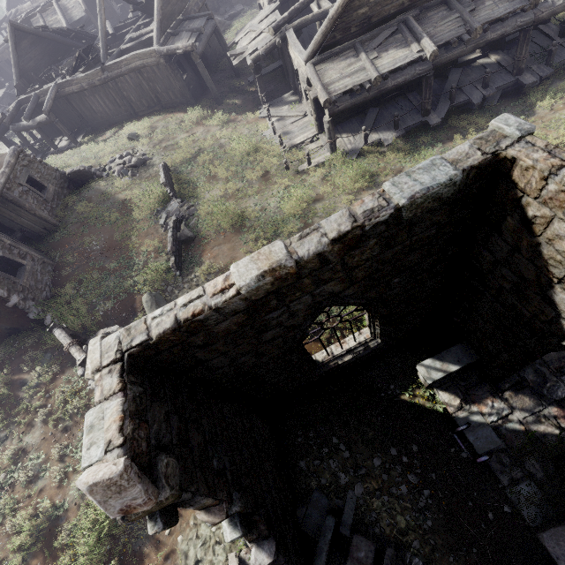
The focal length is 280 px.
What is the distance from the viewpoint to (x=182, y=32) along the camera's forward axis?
1833 cm

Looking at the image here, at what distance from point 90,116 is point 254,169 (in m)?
17.0

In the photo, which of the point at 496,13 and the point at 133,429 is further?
the point at 496,13

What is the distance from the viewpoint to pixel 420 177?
3.37 metres

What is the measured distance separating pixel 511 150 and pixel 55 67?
3186 centimetres

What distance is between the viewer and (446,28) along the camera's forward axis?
38.1 feet

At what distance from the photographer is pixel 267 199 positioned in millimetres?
13336

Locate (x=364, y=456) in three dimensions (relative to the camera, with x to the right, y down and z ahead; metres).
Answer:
(1.92, 4.09, 6.63)

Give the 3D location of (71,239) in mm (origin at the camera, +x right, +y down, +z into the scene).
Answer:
(-9910, -2015, 13297)

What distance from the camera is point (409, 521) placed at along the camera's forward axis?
5.77 metres

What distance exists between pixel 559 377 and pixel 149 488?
817 cm

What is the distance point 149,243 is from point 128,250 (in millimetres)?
1030

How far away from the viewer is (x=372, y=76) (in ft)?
38.7

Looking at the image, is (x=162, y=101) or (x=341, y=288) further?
(x=162, y=101)

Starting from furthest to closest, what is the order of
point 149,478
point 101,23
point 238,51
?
point 101,23
point 238,51
point 149,478

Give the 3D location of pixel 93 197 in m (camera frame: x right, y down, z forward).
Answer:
(-10.03, -4.51, 14.97)

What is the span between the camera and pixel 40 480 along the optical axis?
25.6 ft

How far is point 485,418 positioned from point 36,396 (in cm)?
1280

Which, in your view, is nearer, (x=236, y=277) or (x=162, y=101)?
(x=236, y=277)

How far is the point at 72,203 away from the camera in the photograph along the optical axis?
1445 cm

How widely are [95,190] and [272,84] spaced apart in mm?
14719

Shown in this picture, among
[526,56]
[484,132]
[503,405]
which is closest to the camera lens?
[484,132]

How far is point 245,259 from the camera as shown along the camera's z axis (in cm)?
355
